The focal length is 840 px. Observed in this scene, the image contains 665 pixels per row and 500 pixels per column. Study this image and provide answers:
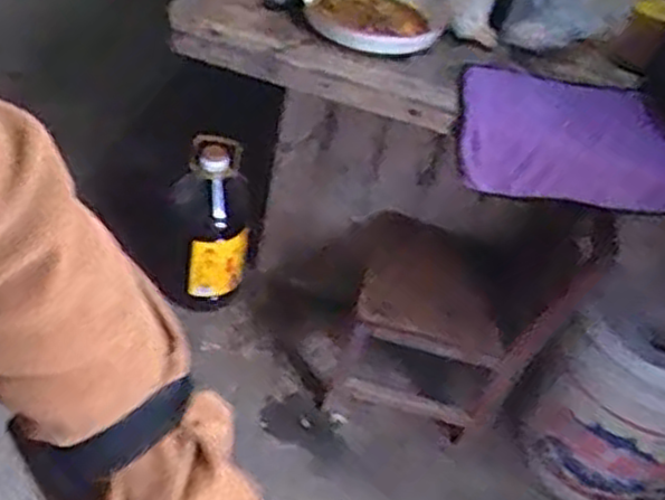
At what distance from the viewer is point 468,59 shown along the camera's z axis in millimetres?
1142

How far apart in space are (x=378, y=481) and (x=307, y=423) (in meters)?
0.151

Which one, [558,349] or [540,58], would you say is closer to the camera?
[540,58]

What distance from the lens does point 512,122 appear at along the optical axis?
100.9 cm

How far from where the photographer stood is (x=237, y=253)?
149.1 cm

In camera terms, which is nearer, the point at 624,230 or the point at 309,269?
the point at 624,230

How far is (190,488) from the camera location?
39.5 centimetres

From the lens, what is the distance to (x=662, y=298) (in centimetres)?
119.0

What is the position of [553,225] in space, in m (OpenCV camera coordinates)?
(0.314, -0.037, 1.254)

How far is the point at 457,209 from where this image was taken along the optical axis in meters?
1.382

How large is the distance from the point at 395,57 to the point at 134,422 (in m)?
0.795

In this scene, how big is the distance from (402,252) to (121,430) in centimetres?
111.2

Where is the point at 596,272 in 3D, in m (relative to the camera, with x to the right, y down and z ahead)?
(0.366, 0.029, 1.237)

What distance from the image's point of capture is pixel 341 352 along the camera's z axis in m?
1.514

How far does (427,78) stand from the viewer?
1.085 metres

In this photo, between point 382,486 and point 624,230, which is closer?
point 624,230

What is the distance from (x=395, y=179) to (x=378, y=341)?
28.3 centimetres

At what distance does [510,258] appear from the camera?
133.1cm

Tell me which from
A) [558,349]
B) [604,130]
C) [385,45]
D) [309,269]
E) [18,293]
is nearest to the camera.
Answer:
[18,293]

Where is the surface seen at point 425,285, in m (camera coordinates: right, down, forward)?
(0.153, 0.058, 1.444)

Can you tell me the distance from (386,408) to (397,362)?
0.079 metres

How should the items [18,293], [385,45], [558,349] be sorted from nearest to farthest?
[18,293] < [385,45] < [558,349]

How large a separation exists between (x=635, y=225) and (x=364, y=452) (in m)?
0.590
